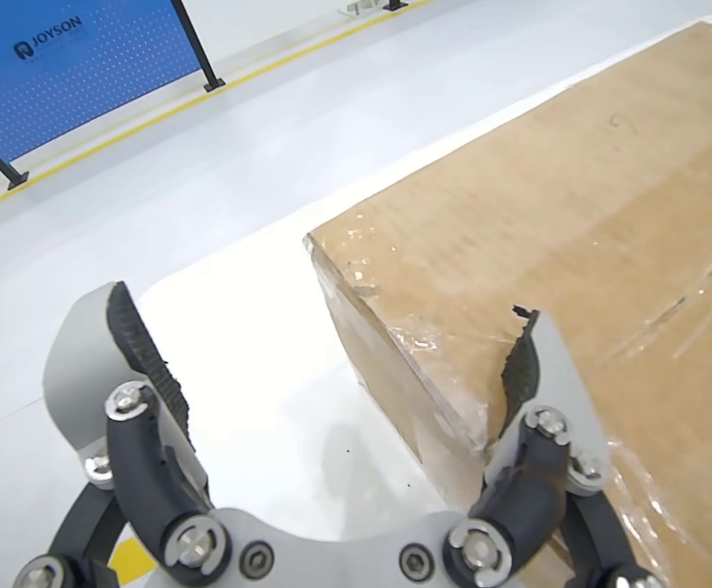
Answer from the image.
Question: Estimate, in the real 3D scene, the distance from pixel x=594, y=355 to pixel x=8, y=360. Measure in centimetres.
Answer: 185 cm

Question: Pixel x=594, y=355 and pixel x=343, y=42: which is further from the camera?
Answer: pixel x=343, y=42

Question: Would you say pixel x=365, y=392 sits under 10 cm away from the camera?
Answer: no

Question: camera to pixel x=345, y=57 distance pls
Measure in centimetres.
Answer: 236 cm

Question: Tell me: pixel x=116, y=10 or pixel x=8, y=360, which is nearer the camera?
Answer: pixel x=8, y=360

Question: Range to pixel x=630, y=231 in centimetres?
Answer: 14 cm

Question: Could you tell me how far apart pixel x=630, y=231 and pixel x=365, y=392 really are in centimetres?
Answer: 21 cm

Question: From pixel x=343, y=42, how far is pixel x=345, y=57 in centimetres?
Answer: 23 cm

